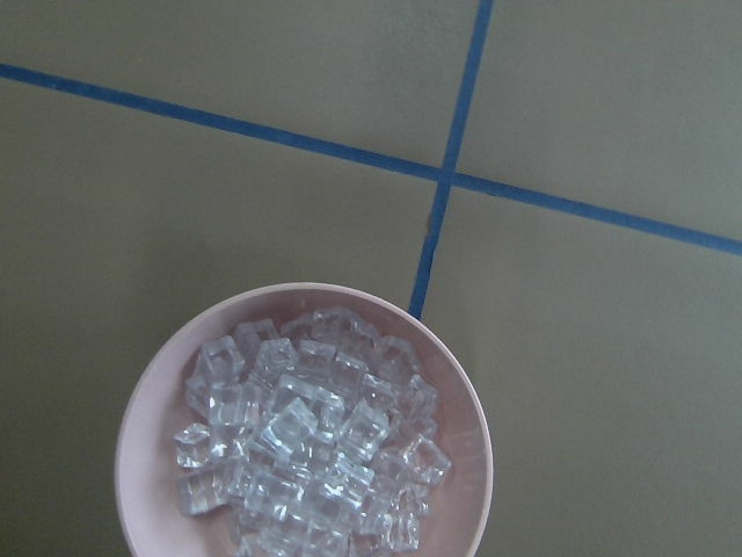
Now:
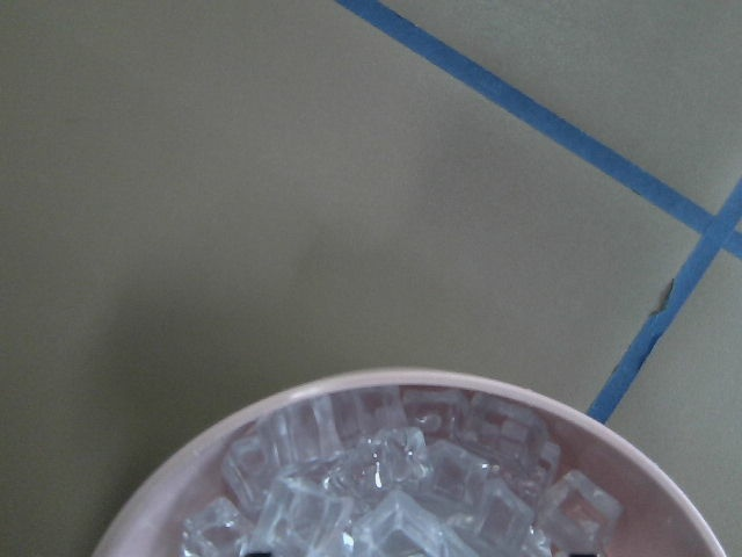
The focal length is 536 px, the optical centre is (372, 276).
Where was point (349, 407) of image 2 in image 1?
[245, 340]
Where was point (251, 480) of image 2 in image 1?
[203, 399]
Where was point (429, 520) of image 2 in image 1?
[305, 385]
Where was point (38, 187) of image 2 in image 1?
[36, 286]
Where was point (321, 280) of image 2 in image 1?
[222, 284]
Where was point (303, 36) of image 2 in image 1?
[165, 147]
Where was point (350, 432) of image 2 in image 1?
[249, 353]
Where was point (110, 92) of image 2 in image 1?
[63, 216]
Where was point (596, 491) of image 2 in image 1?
[401, 342]
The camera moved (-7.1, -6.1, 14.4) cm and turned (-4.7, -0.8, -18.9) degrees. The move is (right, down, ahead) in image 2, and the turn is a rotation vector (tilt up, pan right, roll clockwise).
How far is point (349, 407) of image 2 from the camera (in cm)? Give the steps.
In image 1: (245, 340)
Lens distortion: small
Corrected for the turn = (245, 340) rotated by (4.7, 0.8, 18.9) degrees = (247, 253)
Parallax in y = 253 - 407 = -154 px
Pixels from centre = 253 - 276 = -23 px
Depth = (focal length · move down - pixels from centre · move ahead) / parallax = (536 · (-6.1) - (-23) · 14.4) / (-154) = (-3269.6 - (-331.2)) / (-154) = -2938.4 / (-154) = 19.1 cm
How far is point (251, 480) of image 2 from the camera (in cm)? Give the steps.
In image 1: (203, 399)
Lens distortion: small
Corrected for the turn = (203, 399) rotated by (4.7, 0.8, 18.9) degrees = (190, 295)
Parallax in y = 295 - 480 = -185 px
Pixels from centre = 295 - 276 = 19 px
Depth = (focal length · move down - pixels from centre · move ahead) / parallax = (536 · (-6.1) - 19 · 14.4) / (-185) = (-3269.6 - 273.6) / (-185) = -3543.2 / (-185) = 19.2 cm
